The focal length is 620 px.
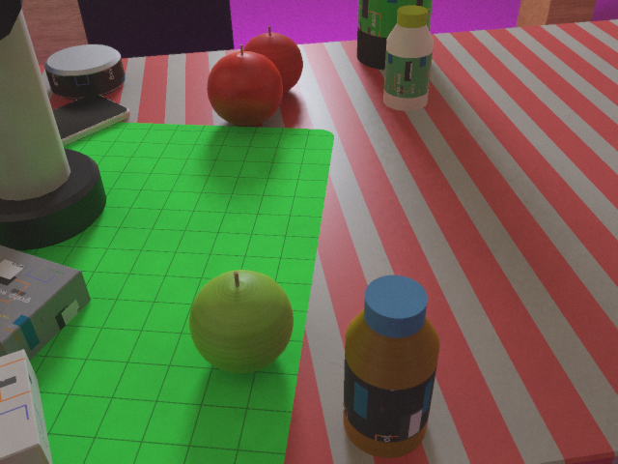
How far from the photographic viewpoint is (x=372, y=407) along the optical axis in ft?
1.030

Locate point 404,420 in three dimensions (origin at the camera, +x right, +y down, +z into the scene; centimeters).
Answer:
(4.9, 9.7, 31.7)

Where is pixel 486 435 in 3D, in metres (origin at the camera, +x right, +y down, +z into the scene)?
(0.100, 0.115, 0.347)

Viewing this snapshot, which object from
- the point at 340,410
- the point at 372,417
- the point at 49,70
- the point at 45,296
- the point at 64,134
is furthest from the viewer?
the point at 49,70

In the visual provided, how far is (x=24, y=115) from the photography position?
1.466ft

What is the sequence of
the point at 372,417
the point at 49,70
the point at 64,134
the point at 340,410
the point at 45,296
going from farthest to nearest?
the point at 49,70 → the point at 64,134 → the point at 45,296 → the point at 340,410 → the point at 372,417

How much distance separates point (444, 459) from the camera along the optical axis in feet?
1.103

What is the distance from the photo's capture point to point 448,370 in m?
0.384

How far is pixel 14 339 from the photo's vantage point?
0.380 metres

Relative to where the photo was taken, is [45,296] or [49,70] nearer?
[45,296]

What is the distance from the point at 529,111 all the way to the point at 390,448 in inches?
17.62

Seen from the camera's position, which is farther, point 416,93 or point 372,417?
point 416,93

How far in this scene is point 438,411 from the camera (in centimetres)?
36.1

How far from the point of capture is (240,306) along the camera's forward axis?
35.3 centimetres

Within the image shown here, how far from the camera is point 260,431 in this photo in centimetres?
35.2

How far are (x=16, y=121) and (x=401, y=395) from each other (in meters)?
0.333

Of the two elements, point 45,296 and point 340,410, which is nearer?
point 340,410

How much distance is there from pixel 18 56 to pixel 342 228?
268 millimetres

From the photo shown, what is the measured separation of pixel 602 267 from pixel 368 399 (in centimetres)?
24.4

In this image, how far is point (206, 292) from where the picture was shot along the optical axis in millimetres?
366

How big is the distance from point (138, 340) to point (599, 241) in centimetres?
35.3

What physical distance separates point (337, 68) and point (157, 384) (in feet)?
1.620

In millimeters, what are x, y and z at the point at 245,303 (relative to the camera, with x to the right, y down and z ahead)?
(-36, 41, 354)
